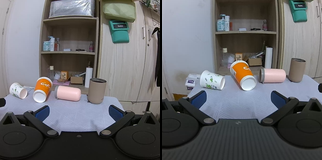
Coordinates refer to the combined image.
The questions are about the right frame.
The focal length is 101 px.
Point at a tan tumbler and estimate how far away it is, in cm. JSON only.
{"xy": [297, 69], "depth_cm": 39.9}
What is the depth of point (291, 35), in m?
0.630
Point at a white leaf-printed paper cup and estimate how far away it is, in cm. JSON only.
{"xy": [212, 81], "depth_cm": 35.7}
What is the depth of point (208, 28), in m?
1.021
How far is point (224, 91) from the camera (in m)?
0.371
